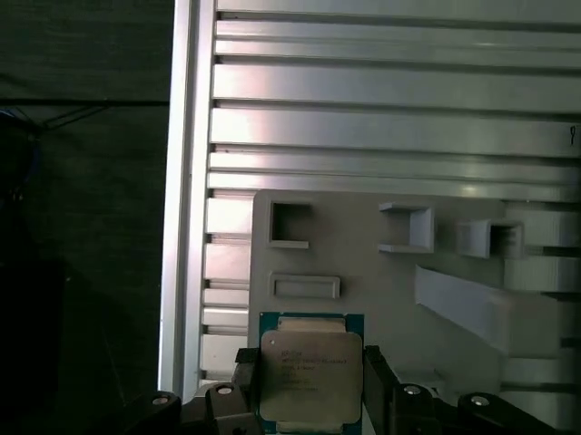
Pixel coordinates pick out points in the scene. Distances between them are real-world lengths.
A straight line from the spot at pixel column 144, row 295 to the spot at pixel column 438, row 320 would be 105.3 cm long.
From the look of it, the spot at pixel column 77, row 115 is 109.7 cm from the camera.
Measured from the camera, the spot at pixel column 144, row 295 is 116.2 cm away.
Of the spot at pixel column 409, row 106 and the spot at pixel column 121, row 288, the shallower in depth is the spot at pixel column 409, row 106.
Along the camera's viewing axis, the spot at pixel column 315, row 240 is 30.9 cm out.
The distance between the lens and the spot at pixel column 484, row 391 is 30.6 cm.
